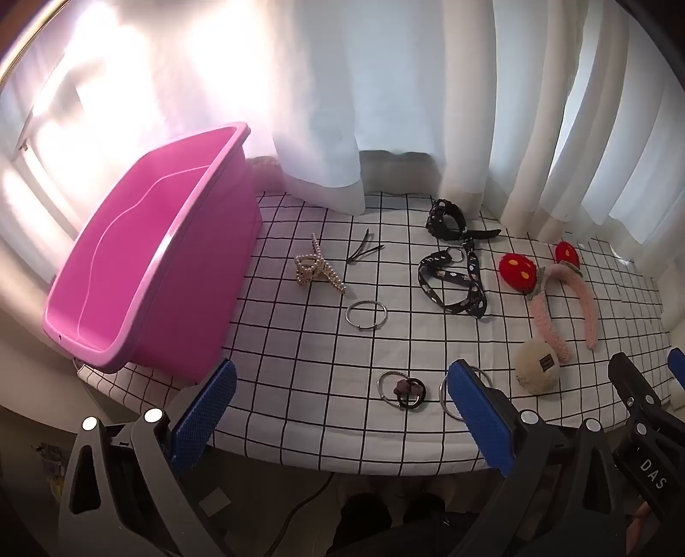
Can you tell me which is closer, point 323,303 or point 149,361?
point 149,361

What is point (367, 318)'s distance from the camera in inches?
13.46

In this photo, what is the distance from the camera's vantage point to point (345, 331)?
0.33m

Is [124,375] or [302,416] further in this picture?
[124,375]

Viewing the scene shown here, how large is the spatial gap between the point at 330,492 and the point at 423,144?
109.6cm

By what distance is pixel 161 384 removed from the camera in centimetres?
30.5

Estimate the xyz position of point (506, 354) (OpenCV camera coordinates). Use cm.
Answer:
(21.9, 9.0, 29.4)

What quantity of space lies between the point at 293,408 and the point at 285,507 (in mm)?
845

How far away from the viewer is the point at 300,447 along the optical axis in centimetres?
26.2

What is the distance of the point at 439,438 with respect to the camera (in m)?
0.26

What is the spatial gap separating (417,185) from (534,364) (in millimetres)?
354

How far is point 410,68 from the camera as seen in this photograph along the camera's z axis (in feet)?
0.88

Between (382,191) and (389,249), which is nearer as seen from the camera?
(389,249)

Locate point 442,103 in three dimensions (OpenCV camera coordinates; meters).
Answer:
(0.133, -0.244, 0.269)

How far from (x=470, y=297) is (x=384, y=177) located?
259 millimetres

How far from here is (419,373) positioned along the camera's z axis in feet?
0.98

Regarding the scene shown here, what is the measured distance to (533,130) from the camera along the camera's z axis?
23.1 centimetres

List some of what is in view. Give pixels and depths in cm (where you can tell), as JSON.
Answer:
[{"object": "cream fuzzy pouch", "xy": [537, 371], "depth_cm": 24.2}, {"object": "hair tie", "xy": [403, 390]}, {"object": "black watch", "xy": [450, 219]}, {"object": "pink bin", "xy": [141, 274]}, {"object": "strawberry headband", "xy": [552, 291], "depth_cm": 33.1}, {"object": "black hairpin", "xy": [361, 253], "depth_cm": 38.9}]
